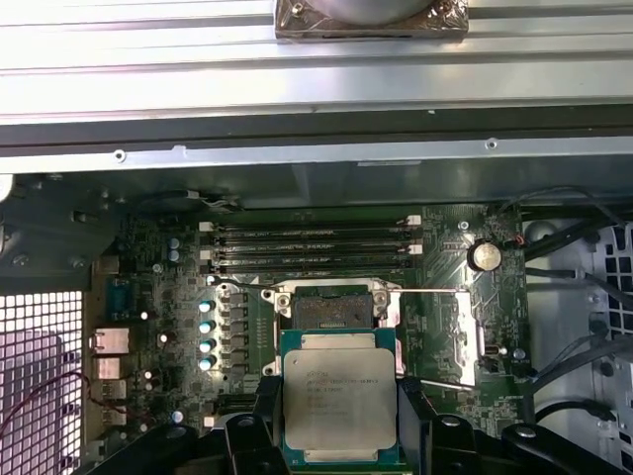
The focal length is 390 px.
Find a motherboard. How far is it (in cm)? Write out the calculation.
Location: (210, 292)
Endpoints: (103, 322), (527, 320)
Span in pixels = √((527 − 103)² + (322 − 320)²) = 424 px
True span ≈ 30.4 cm
Distance = focal length × true span / span in pixels = 390 × 30.4 / 424 = 28.0 cm
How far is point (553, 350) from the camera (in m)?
0.294
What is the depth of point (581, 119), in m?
0.141
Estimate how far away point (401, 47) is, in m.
0.321
